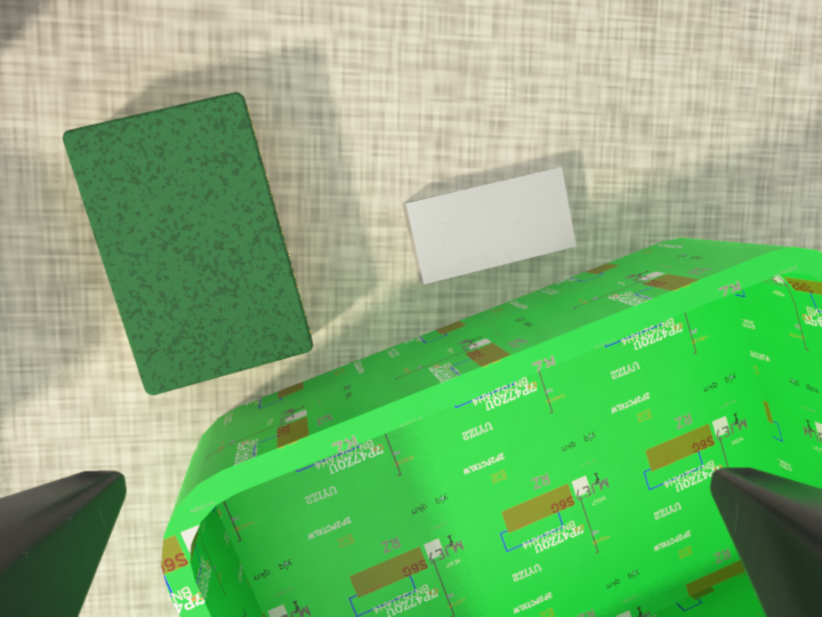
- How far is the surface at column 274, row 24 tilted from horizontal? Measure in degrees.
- 0°
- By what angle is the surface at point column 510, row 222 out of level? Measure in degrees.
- 0°
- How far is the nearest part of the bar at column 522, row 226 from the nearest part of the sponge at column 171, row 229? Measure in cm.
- 4.6 centimeters
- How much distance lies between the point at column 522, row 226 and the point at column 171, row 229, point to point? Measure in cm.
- 12.8 centimeters
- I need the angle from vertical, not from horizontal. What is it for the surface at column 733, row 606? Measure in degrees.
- 0°
